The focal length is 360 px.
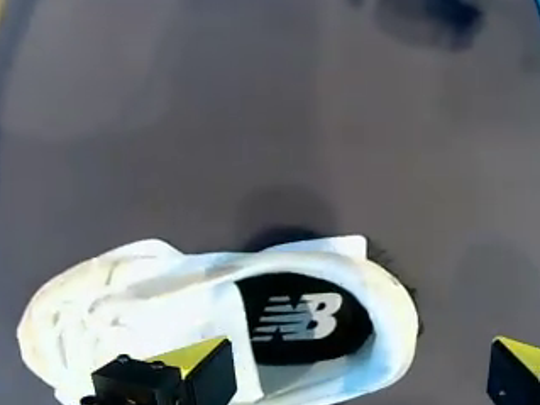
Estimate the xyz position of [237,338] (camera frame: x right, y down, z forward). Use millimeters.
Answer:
(-18, 64, 162)

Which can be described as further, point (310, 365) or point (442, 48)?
point (442, 48)

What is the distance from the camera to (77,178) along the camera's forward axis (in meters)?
0.28

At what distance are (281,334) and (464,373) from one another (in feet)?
0.54

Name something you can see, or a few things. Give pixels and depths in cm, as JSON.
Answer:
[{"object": "black insole", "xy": [293, 321], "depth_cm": 21.2}]

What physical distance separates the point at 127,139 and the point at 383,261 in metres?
0.23

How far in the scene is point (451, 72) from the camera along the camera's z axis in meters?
0.26

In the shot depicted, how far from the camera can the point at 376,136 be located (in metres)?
0.26

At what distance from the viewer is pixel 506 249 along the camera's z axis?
24.5 cm

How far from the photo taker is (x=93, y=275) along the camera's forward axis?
213 mm

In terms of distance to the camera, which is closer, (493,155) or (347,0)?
(493,155)

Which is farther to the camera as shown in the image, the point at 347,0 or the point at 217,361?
the point at 347,0

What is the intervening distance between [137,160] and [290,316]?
0.17 m

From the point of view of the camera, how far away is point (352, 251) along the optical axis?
0.752 ft

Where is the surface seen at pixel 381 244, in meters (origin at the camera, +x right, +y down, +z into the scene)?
(0.082, 0.032, 0.254)

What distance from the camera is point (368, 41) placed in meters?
0.27

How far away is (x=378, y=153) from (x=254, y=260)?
141 mm

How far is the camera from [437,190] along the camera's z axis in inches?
10.03
